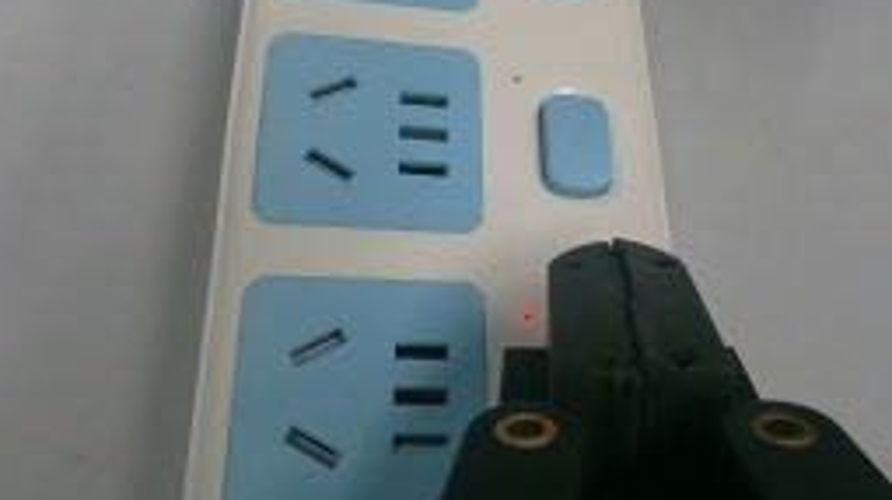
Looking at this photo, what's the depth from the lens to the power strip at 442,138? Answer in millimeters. Approx. 124 millimeters
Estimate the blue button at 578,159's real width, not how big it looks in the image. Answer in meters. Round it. Approx. 0.01 meters
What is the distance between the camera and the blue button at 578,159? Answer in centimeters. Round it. Approx. 12 centimeters
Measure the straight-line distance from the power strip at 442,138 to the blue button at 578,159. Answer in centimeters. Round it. Approx. 2 centimeters
